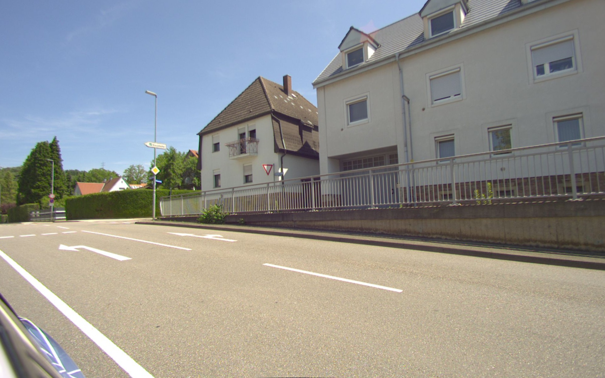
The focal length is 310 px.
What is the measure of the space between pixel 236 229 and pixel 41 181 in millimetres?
58413

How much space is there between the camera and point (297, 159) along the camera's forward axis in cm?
2276

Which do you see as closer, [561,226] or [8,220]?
[561,226]

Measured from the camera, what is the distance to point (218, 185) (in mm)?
25873

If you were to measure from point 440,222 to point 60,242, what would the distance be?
12449mm

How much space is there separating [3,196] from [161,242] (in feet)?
310

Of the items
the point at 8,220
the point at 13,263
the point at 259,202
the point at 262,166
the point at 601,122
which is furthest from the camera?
the point at 8,220

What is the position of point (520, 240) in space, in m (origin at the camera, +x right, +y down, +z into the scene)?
(5.30, 1.22, 7.50)

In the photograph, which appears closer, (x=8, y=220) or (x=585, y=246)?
(x=585, y=246)

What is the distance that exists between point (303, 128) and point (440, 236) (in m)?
16.3

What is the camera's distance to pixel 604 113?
11.2 meters

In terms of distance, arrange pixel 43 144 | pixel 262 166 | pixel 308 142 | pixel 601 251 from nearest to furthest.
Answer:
1. pixel 601 251
2. pixel 262 166
3. pixel 308 142
4. pixel 43 144

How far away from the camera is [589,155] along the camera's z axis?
447 inches

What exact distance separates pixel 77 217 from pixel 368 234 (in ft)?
122

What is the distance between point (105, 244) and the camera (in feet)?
33.1

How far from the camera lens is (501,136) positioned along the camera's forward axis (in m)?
13.6

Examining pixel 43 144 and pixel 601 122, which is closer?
pixel 601 122

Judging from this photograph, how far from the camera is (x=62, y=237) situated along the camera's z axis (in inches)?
492

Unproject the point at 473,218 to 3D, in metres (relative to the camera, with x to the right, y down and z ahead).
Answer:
(4.55, 0.77, 8.13)

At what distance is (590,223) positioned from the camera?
6.69 m

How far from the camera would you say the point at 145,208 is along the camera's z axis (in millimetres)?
32880

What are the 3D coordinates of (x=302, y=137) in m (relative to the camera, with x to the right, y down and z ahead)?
(0.31, -3.66, 23.37)

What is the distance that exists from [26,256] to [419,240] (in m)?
10.5
